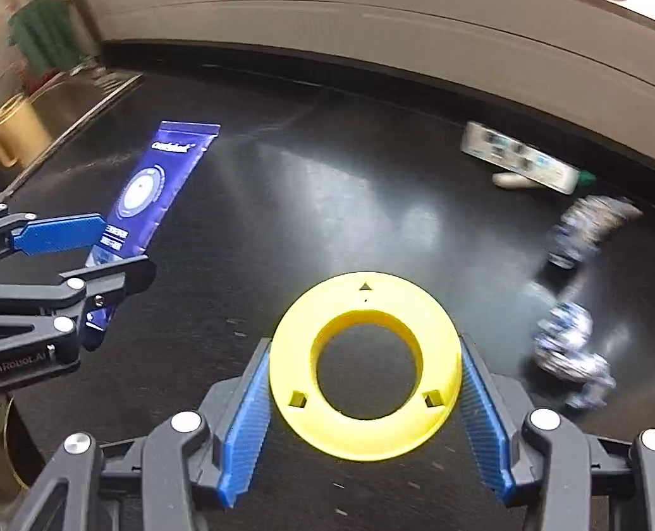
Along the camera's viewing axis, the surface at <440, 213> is 31.9 cm out.
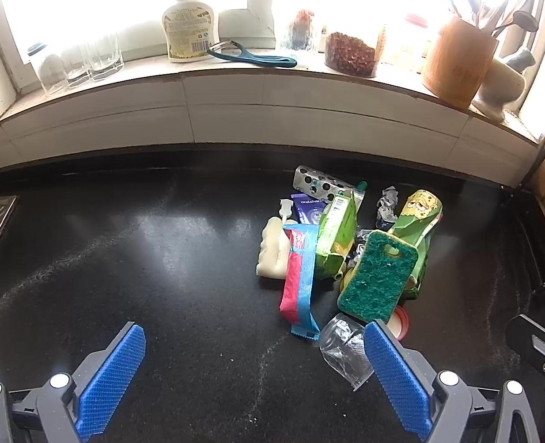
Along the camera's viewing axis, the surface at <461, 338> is 29.4 cm out.
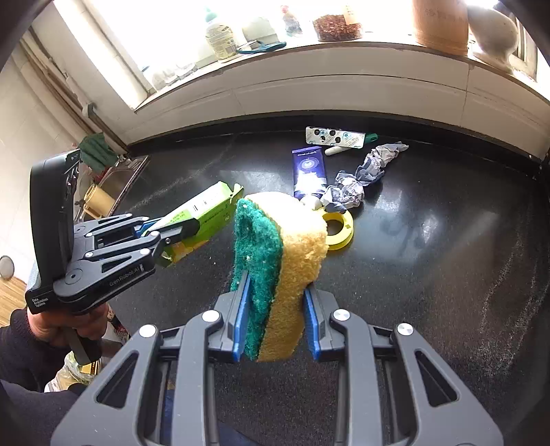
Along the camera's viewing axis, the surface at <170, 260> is 19.1 cm out.
